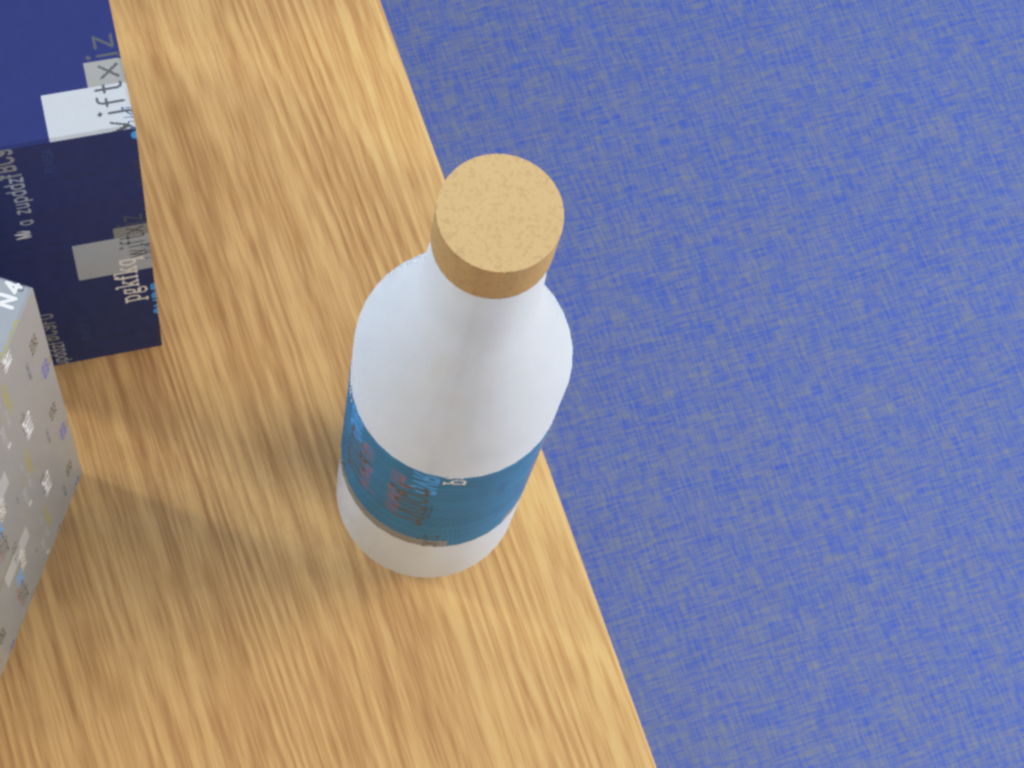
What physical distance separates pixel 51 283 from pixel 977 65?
1120mm

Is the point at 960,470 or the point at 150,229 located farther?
the point at 960,470

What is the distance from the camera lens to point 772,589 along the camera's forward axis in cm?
147.2

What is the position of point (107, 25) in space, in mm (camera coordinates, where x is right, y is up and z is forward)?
(-108, 96, 568)

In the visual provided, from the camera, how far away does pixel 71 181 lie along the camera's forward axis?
0.582 m

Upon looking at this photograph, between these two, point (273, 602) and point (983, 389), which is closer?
point (273, 602)

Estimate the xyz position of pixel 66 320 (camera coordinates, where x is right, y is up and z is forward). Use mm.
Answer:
(-141, 20, 675)

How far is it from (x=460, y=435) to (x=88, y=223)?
13.1cm

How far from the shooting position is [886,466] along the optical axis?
4.959ft

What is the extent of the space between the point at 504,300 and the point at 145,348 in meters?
0.240

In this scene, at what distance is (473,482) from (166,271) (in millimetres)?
179

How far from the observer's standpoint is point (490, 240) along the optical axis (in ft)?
1.616

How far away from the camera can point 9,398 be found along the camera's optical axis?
560 millimetres

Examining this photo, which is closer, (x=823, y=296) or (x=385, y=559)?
(x=385, y=559)

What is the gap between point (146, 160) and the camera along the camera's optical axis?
2.426 feet

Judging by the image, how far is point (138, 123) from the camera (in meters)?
0.744

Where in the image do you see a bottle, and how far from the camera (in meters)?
(456,375), 0.547 meters

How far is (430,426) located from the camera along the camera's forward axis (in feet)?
1.855
